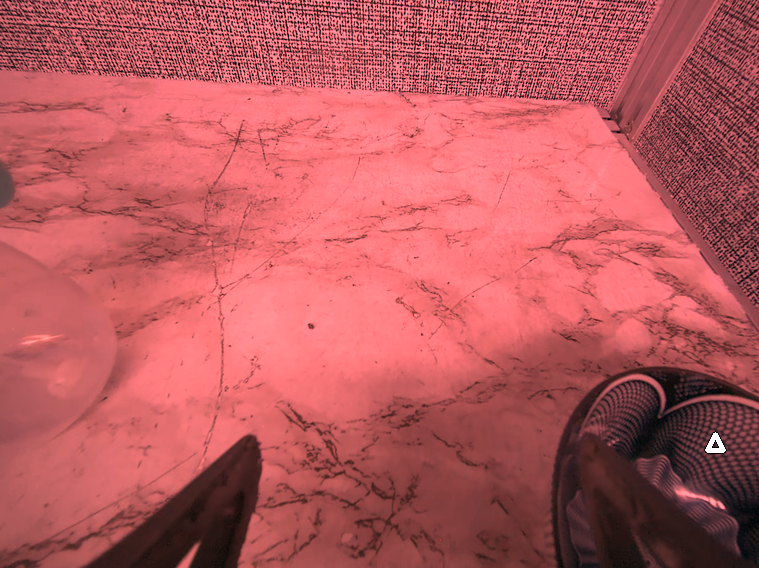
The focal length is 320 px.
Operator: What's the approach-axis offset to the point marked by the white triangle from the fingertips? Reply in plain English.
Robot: Roughly 2.6 cm.
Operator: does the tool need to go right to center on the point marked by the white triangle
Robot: yes
